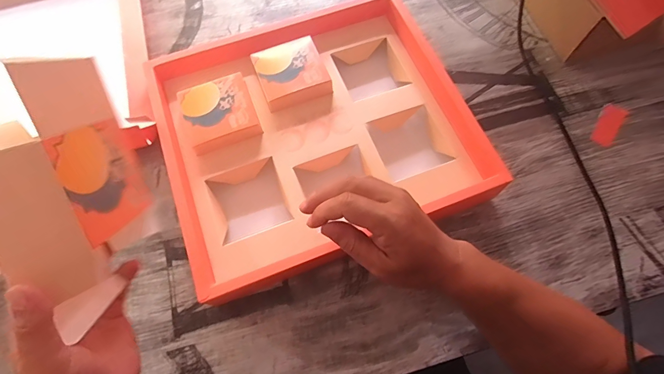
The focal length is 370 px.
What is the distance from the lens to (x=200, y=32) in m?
0.580

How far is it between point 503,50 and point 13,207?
60.4cm

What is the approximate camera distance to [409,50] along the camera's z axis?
516 mm

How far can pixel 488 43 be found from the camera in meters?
0.564

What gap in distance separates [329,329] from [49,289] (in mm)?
268

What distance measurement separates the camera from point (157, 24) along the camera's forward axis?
23.10 inches

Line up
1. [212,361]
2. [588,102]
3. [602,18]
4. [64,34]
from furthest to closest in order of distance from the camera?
[64,34] > [588,102] > [602,18] > [212,361]

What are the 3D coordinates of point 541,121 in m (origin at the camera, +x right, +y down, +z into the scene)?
(0.287, -0.090, 0.509)

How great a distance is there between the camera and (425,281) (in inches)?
12.64

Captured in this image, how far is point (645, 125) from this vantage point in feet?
1.669

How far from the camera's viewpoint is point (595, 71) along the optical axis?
527mm

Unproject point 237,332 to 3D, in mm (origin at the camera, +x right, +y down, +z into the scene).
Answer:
(-106, 163, 414)

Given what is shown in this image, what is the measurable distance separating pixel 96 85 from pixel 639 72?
2.213ft

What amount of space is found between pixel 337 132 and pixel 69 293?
0.317 meters

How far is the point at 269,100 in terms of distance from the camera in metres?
0.471

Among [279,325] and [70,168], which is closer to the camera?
[70,168]

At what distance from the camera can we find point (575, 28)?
512 millimetres

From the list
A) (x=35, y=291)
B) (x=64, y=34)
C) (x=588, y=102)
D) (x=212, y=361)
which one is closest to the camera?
(x=35, y=291)

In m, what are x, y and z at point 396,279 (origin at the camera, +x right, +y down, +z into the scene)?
(0.056, 0.080, 0.321)

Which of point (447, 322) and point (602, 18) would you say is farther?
point (602, 18)

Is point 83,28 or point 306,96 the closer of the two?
point 306,96

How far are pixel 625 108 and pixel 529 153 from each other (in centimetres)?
15.8

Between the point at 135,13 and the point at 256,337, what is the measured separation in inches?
19.12
